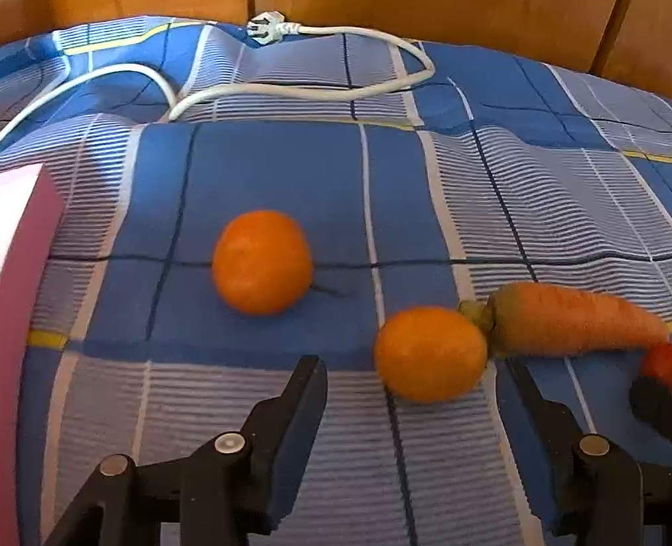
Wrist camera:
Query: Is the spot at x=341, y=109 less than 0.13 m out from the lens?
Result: no
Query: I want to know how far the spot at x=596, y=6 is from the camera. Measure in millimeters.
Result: Roughly 302 mm.
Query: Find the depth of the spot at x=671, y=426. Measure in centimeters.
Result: That's 10.5 cm.
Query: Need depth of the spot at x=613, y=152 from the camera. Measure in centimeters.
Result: It's about 25.2 cm away.
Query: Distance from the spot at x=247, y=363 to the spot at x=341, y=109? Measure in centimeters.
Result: The distance is about 17.7 cm.
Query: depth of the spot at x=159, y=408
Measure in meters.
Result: About 0.134 m from the camera.
